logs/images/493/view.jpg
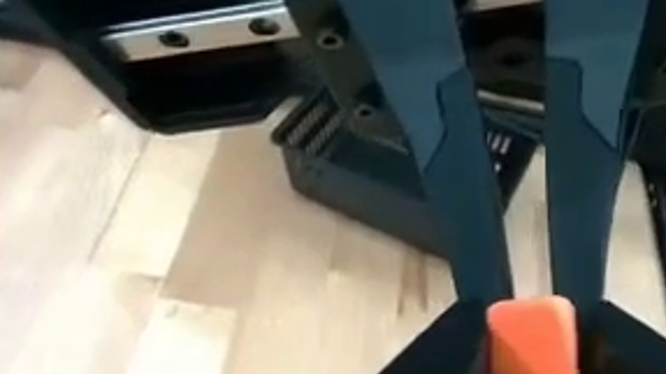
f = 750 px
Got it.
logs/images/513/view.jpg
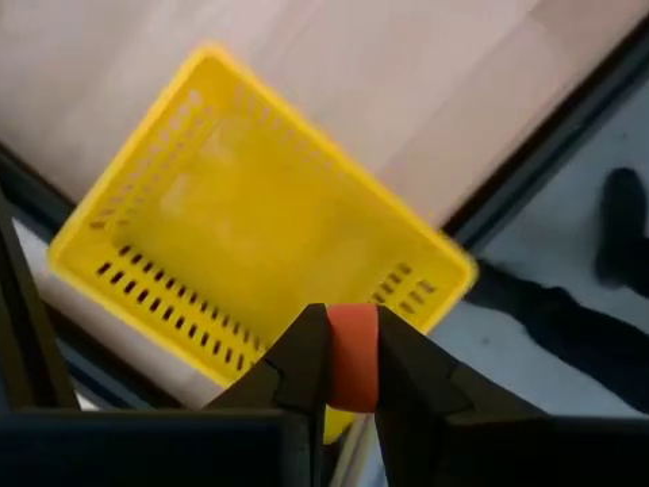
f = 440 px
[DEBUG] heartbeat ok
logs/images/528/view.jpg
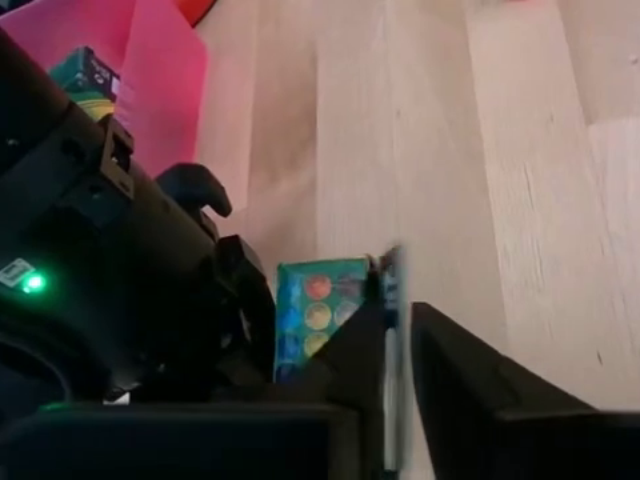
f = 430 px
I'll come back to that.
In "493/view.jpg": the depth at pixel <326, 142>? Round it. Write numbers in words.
twenty inches
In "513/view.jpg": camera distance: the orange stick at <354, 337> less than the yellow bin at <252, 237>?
yes
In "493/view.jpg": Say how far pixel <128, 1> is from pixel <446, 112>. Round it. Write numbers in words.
three inches
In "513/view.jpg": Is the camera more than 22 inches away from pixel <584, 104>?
no
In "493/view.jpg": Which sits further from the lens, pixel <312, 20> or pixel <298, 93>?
pixel <298, 93>
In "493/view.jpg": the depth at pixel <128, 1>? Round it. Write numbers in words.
seven inches
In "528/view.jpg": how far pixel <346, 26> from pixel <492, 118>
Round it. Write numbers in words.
five inches
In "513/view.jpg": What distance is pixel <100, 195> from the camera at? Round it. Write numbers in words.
seven inches
